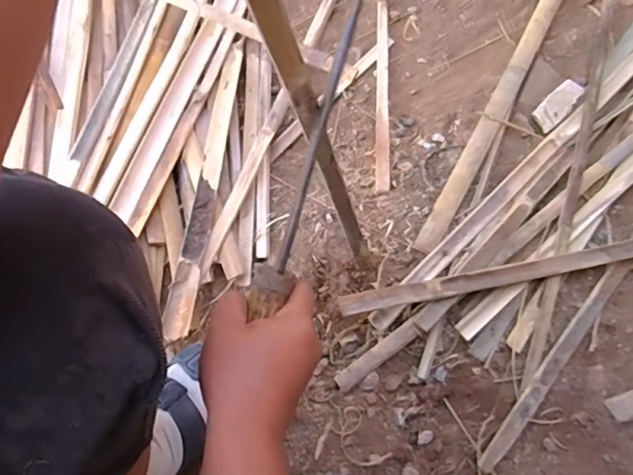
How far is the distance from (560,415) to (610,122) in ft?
1.55

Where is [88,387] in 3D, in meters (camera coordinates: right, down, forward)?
(-0.115, 0.076, 0.257)

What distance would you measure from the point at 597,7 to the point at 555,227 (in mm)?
450

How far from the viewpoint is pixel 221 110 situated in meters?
0.74

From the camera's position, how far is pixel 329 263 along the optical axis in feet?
2.32

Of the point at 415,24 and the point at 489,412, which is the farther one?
the point at 415,24

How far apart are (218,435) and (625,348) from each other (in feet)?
2.09

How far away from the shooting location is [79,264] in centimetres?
25.5

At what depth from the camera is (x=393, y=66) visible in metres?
0.84

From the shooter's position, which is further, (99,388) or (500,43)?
(500,43)

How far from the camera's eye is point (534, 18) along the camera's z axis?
87.0 cm

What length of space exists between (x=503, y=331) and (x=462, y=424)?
13.4cm

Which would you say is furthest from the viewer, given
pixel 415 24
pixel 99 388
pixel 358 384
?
pixel 415 24

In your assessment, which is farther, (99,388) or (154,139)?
(154,139)

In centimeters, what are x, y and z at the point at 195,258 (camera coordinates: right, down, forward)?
(-15.1, 2.6, 63.7)

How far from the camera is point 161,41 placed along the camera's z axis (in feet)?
2.48

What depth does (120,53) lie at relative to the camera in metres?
0.74

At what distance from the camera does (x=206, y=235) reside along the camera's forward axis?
65.6 centimetres

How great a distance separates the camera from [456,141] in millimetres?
800

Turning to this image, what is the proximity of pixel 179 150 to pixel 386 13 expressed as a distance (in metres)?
0.43

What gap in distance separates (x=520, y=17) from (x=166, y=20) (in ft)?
1.94

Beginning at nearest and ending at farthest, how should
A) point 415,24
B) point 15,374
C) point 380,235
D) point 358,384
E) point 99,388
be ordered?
1. point 15,374
2. point 99,388
3. point 358,384
4. point 380,235
5. point 415,24

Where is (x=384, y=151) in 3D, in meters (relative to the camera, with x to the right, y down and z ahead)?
(0.103, -0.130, 0.773)
